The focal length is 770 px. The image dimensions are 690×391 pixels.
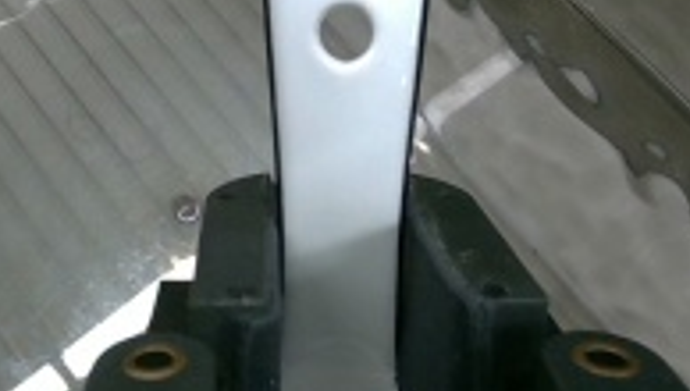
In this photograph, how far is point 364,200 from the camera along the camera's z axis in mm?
93

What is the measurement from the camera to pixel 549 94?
0.620 ft

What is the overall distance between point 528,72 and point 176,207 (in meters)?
0.10

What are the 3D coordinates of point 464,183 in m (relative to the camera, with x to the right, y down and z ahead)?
(0.034, -0.004, 0.230)

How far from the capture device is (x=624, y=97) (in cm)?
17.2

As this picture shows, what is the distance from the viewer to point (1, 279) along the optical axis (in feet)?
0.63

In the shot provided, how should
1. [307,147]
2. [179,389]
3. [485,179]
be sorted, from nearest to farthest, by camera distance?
[179,389], [307,147], [485,179]

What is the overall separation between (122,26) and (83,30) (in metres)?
0.01

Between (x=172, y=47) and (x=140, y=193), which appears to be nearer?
(x=140, y=193)

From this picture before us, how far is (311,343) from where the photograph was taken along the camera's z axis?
0.09 meters

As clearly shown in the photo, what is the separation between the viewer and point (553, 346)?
75 mm

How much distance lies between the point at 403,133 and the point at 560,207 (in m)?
0.13

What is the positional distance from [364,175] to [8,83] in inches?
6.24

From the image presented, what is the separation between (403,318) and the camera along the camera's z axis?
0.316 ft

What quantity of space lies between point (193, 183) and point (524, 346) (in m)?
0.15

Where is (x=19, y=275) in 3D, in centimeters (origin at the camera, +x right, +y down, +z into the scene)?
(-8.4, 2.1, 19.2)

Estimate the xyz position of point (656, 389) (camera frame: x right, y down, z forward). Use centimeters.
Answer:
(2.7, 1.7, 6.9)

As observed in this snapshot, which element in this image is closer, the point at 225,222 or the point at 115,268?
the point at 225,222

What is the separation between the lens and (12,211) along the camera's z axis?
0.20 meters

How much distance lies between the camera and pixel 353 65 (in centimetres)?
8.9

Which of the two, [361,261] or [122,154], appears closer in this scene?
[361,261]

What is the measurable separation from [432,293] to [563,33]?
0.11m

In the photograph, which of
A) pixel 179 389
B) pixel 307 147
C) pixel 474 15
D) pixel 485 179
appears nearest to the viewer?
pixel 179 389
